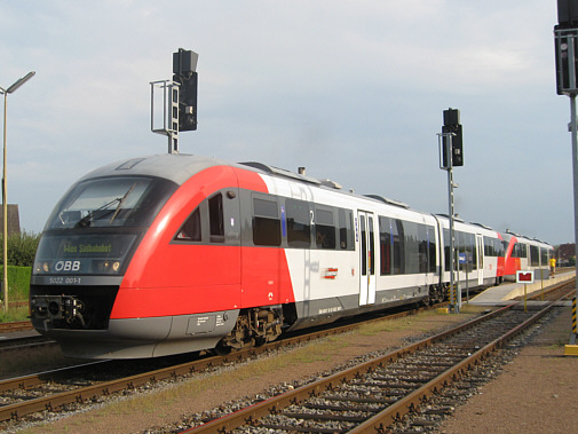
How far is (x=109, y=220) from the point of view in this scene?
9.13 m

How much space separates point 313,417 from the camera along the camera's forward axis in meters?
7.18

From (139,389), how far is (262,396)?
6.19 feet

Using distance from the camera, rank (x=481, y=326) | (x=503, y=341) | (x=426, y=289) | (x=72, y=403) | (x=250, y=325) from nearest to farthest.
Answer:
(x=72, y=403) → (x=250, y=325) → (x=503, y=341) → (x=481, y=326) → (x=426, y=289)

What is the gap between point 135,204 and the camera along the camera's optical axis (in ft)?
30.3

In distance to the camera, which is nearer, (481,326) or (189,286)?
(189,286)

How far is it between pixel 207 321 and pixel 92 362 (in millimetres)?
2575

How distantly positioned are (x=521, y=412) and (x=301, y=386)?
2924 mm

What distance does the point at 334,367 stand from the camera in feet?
34.7

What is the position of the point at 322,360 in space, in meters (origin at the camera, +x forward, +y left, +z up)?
(11.27, -0.61, -2.63)

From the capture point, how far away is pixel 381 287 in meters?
17.0

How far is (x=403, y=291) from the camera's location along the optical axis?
19.1 metres

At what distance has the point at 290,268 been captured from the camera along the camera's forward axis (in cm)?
1205

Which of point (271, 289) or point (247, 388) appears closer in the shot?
point (247, 388)

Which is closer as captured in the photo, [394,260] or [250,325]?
[250,325]

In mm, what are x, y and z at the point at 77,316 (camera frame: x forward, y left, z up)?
(8778, 3016, -1419)

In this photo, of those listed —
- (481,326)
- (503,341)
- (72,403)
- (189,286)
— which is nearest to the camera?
(72,403)

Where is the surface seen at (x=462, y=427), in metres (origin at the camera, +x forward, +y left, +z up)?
(6.76, -1.93, -2.33)

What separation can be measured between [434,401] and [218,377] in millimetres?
3391

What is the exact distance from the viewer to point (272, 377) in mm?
9668

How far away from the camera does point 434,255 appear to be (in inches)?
900

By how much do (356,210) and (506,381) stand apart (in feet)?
22.7

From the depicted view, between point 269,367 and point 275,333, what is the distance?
1.75m
